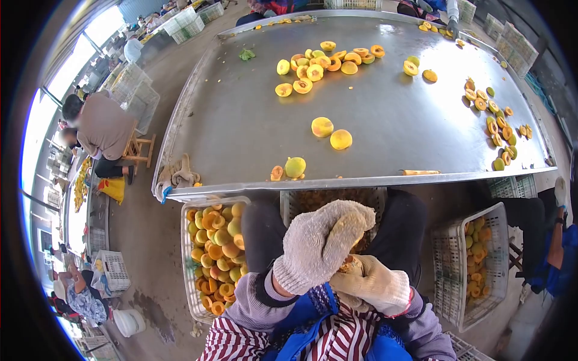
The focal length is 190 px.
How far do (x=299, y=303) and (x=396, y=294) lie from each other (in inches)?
8.67

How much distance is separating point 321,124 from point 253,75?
427 mm

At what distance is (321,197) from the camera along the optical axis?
86.0 centimetres

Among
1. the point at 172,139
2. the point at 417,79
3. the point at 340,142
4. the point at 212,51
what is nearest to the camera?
the point at 340,142

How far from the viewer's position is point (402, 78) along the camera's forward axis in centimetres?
56.3

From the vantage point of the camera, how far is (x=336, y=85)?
23.52 inches

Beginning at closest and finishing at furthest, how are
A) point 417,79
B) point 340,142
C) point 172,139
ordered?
1. point 340,142
2. point 417,79
3. point 172,139

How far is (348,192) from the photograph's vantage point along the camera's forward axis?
0.86 m

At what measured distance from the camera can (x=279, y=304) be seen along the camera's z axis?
0.22 meters

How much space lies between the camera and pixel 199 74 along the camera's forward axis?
0.76 metres

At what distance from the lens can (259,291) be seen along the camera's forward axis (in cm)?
22.1

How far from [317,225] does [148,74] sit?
3.62 m

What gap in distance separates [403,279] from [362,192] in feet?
2.20

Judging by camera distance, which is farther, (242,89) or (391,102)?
(242,89)

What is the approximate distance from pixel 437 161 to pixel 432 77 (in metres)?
0.39

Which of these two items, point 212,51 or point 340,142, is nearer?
point 340,142

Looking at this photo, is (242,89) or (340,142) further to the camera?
(242,89)

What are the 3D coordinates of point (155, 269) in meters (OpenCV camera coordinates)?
(-1.109, 0.658, 0.927)

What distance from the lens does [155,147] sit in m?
1.22

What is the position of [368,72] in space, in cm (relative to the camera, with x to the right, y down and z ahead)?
(25.2, -42.7, 59.7)

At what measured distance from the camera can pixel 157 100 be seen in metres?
1.47

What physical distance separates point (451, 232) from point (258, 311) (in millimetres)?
797

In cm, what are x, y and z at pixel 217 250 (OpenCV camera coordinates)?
(-31.5, 24.9, 59.4)
